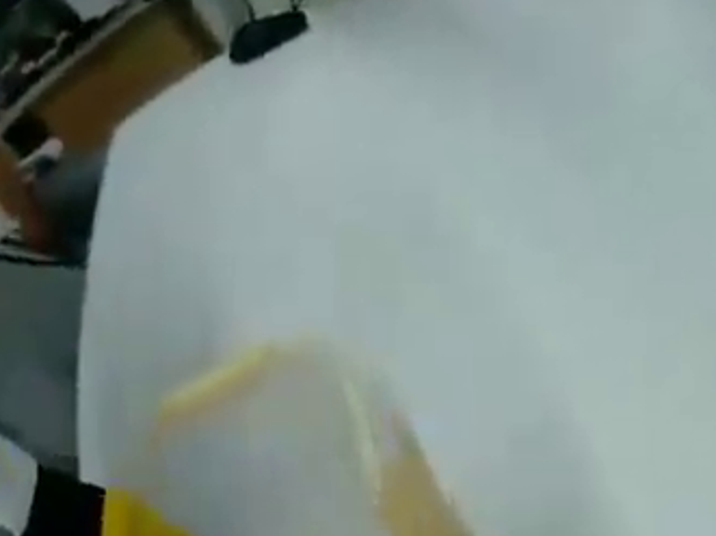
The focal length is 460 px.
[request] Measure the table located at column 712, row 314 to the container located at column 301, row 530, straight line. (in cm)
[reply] 22.7 centimeters
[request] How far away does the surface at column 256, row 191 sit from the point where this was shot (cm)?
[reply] 33.5 centimeters
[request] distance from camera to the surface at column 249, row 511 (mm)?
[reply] 201 millimeters
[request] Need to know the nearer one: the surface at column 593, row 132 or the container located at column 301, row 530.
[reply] the container located at column 301, row 530
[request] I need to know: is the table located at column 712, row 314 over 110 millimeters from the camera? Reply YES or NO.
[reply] YES
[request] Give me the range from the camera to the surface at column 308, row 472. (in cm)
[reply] 20.2 centimeters
